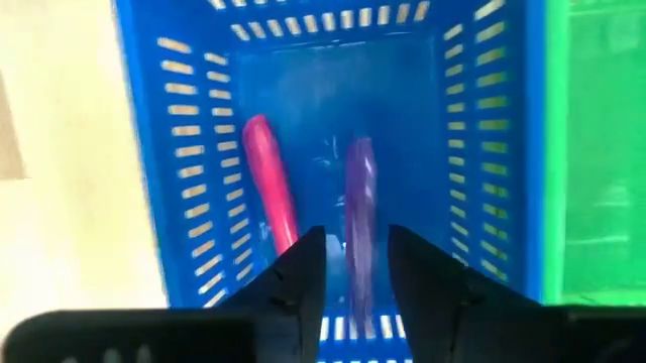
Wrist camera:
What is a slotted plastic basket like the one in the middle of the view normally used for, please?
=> It is normally used for storing, sorting or carrying small items.
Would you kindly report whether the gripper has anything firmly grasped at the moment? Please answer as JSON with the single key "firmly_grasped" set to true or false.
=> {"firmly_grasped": false}
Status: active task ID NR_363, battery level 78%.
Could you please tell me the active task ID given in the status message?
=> The active task ID is NR_363.
Camera distance of the surface at column 429, row 216? Tell me briefly.
=> The surface at column 429, row 216 sits about 0.147 meters away.
Compute the depth of the pink marker @ column 270, row 192 in camera coordinates. Tell me briefly.
=> The pink marker @ column 270, row 192 sits about 0.143 meters away.
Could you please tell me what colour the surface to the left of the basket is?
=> Pale cream or light beige
Camera-to-purple marker @ column 360, row 192 range? Tell me briefly.
=> 0.143 meters or so.
What's the as-the-crow-flies distance from the surface at column 135, row 266 to the purple marker @ column 360, row 192? Tell me briefly.
=> Straight line: 0.117 meters.
